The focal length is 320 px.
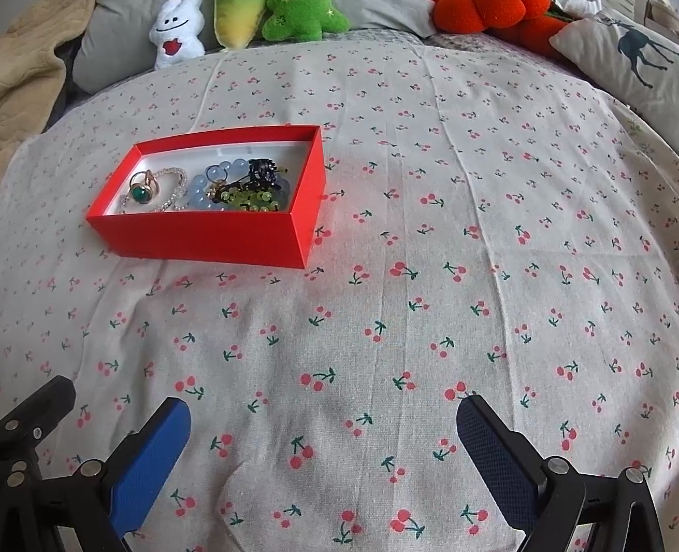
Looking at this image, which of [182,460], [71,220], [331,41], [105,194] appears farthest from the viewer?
[331,41]

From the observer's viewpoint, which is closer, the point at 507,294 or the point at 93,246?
the point at 507,294

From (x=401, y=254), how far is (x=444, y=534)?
6.79 inches

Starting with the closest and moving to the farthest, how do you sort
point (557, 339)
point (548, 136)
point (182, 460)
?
point (182, 460), point (557, 339), point (548, 136)

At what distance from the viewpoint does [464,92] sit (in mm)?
335

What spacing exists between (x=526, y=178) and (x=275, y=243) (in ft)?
0.796

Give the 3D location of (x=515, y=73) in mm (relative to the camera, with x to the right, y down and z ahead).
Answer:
(254, -298, 342)

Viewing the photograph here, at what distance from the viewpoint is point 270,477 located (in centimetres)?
13.6

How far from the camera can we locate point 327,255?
0.220m

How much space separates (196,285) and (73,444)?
0.496 ft

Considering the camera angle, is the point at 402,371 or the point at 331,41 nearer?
the point at 402,371

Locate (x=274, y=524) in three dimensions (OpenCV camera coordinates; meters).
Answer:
(-0.030, 0.118, 0.116)

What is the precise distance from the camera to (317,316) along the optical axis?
188 mm

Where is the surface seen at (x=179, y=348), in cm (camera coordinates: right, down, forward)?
(-10.2, 4.5, 18.2)

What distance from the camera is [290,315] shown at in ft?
0.623

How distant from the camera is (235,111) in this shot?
338 mm

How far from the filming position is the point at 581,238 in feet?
0.709

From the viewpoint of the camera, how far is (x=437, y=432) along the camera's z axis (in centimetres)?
14.6

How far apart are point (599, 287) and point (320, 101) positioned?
13.13 inches

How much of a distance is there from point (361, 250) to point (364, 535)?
6.85 inches

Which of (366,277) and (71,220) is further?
(71,220)

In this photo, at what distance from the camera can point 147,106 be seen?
0.362 metres

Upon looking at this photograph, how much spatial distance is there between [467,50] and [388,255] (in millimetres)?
550
